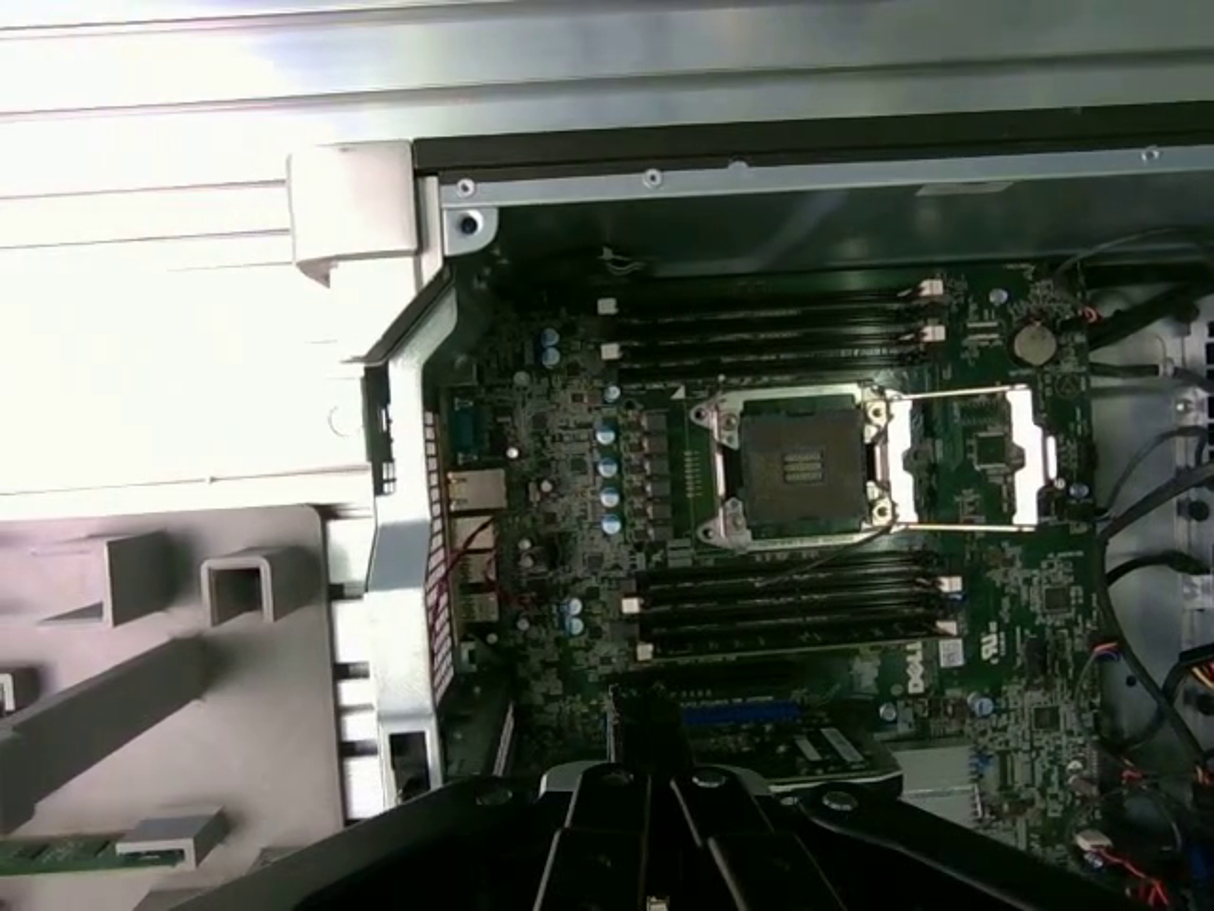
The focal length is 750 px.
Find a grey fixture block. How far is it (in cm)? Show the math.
Position in the image: (133, 560)
Edge pixels: (101, 538), (109, 625)
Span in pixels = √((109 − 101)² + (625 − 538)²) = 87 px
Real span ≈ 3.8 cm
Distance from the camera = focal length × real span ÷ span in pixels = 750 × 3.8 ÷ 87 = 32.8 cm
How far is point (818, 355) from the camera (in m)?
0.352
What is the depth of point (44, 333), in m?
0.361
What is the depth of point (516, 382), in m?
0.350
